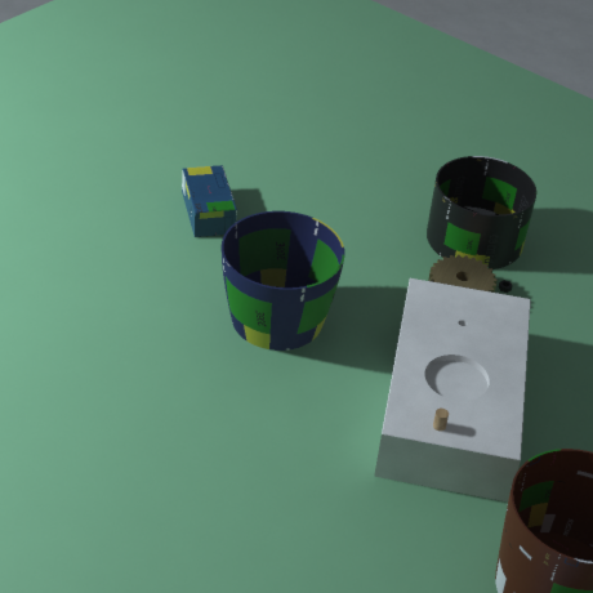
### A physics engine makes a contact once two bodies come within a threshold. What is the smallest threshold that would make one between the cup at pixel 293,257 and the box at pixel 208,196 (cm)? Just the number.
6.8

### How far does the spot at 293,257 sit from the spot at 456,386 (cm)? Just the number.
18.2

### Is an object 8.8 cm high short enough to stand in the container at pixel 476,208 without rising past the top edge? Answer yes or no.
no

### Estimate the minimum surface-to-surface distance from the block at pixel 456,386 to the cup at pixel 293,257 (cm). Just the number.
5.2

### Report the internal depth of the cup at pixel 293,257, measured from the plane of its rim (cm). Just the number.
6.8

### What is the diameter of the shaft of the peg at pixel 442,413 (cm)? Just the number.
0.9

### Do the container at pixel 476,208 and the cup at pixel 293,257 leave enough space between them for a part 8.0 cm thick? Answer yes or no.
yes

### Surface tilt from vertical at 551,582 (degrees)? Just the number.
4

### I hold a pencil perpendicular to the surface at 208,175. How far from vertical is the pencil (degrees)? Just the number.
0

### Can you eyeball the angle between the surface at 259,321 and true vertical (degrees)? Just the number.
10

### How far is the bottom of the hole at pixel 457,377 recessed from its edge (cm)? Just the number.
0.6

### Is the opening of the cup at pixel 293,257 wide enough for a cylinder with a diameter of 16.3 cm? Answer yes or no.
no

